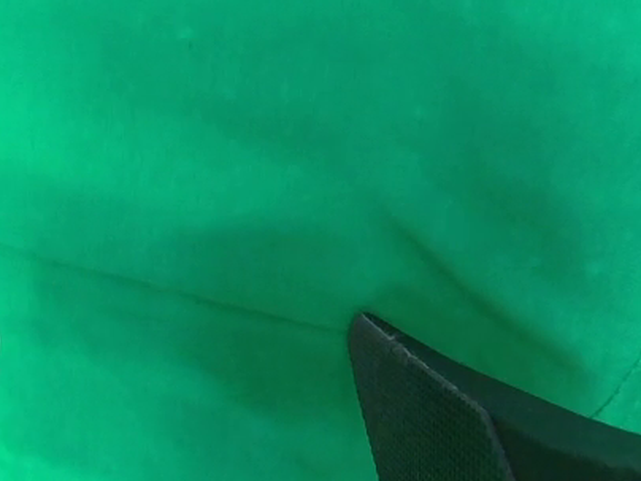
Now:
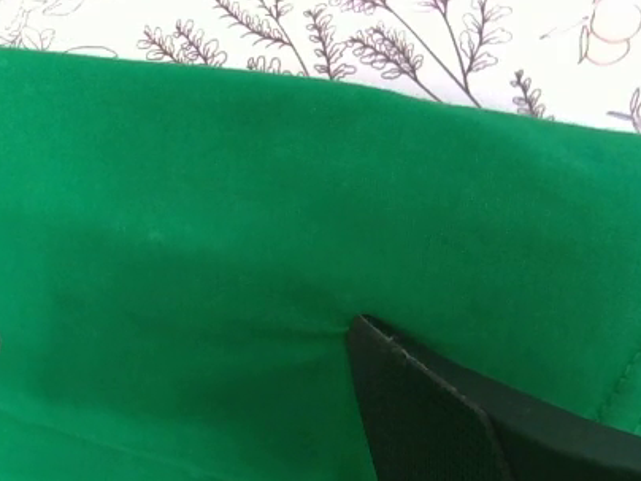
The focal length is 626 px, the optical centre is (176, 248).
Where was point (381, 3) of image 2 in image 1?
out of view
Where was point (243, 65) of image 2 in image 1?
out of view
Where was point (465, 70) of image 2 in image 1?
out of view
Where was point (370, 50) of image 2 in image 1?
out of view
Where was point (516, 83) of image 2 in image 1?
out of view
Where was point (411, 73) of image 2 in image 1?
out of view
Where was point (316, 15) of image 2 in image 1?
out of view
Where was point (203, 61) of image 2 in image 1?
out of view
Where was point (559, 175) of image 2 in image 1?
out of view
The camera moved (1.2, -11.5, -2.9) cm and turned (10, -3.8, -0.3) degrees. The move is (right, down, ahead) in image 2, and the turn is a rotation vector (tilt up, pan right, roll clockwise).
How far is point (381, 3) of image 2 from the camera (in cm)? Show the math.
Same point in image 1: out of view, so can't triangulate
Depth ≈ 14.2 cm
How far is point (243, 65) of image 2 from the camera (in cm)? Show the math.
Same point in image 1: out of view, so can't triangulate
Depth ≈ 15.4 cm
